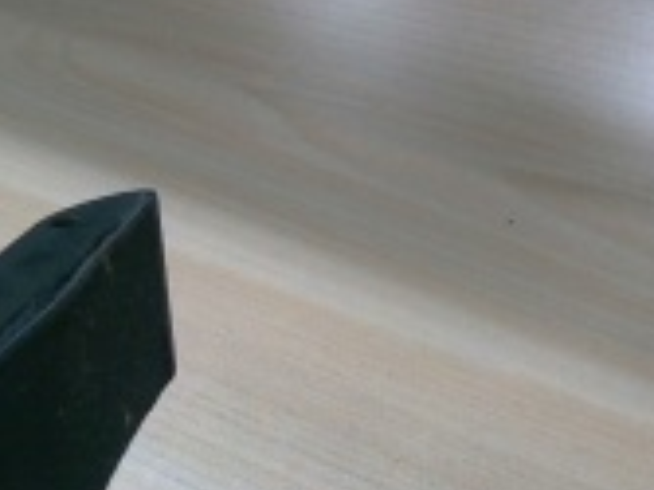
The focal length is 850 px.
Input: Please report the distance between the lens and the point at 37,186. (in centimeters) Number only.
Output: 21.0
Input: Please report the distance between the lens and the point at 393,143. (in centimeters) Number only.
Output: 21.6
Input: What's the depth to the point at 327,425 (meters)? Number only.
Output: 0.154
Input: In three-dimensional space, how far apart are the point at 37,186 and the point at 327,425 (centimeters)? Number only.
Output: 9.8
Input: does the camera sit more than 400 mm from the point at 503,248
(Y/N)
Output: N
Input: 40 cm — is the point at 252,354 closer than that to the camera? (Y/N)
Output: Y
